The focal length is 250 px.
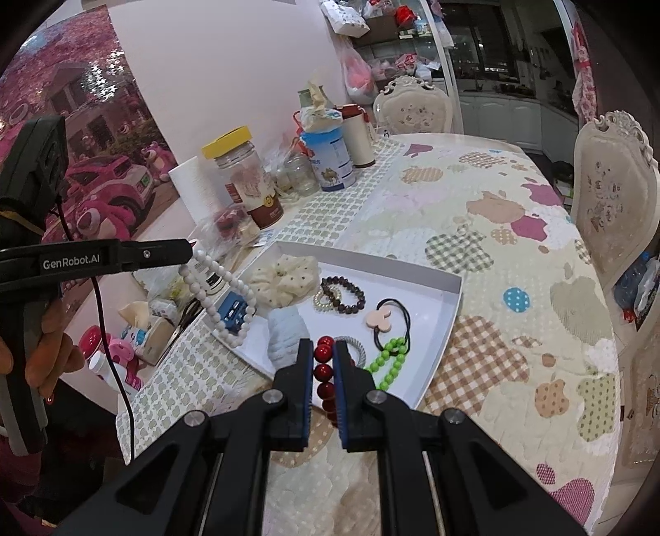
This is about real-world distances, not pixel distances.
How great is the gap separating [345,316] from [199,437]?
28.4cm

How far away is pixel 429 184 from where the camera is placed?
51.5 centimetres

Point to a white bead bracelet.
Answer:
[219,301]

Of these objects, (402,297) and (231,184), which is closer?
(402,297)

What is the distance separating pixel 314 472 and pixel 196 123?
0.764 m

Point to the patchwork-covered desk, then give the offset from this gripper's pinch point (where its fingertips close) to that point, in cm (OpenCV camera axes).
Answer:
(495, 256), offset (26.9, -7.5, 18.7)

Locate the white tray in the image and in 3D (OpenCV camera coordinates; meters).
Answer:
(448, 330), at (0.146, 0.055, 0.255)

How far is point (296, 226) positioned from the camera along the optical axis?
0.556m

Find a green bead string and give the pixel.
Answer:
[388, 363]

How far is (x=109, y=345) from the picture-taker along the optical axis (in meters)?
0.341

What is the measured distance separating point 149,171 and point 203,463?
0.617 metres

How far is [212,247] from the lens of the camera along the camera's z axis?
0.518 meters

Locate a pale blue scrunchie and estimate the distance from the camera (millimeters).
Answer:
(287, 334), 287 millimeters

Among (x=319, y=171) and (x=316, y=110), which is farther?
(x=319, y=171)

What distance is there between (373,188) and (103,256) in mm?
581

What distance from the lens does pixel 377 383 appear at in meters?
0.253

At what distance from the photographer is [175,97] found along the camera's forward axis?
1.446 feet

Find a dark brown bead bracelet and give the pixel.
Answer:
(345, 295)

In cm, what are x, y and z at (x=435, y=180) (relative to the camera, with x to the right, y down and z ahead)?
(27.9, -24.1, 52.2)

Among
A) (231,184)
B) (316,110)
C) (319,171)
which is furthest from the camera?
(319,171)

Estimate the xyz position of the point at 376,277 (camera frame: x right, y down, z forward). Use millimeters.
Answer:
(85, -7, 367)

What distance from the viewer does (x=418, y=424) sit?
6.8 cm

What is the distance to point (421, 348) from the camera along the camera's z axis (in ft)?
0.868
